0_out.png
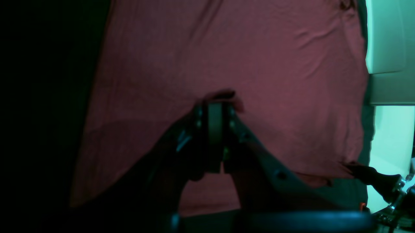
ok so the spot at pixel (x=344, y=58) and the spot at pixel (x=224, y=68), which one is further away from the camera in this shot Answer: The spot at pixel (x=344, y=58) is more distant.
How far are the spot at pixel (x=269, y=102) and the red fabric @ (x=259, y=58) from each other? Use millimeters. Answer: Around 80 mm.
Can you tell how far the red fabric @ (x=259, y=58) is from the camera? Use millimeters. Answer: Roughly 303 mm from the viewpoint.
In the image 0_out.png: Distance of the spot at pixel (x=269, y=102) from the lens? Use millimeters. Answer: The camera is 320 mm from the spot at pixel (x=269, y=102).
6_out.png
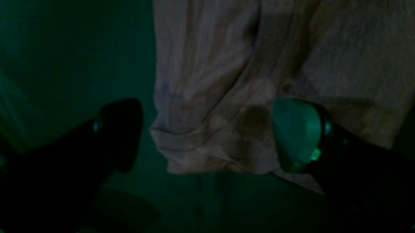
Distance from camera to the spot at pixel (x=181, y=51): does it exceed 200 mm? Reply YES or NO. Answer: NO.
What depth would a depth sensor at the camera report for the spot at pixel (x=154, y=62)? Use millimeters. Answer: Around 163 mm.
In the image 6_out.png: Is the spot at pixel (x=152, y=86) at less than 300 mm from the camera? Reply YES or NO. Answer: YES.
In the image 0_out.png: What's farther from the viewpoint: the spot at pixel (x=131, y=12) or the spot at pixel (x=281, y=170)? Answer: I'd go with the spot at pixel (x=131, y=12).
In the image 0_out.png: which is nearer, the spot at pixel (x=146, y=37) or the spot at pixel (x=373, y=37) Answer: The spot at pixel (x=146, y=37) is the nearer one.
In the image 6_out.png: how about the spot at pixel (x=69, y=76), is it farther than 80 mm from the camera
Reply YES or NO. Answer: YES.
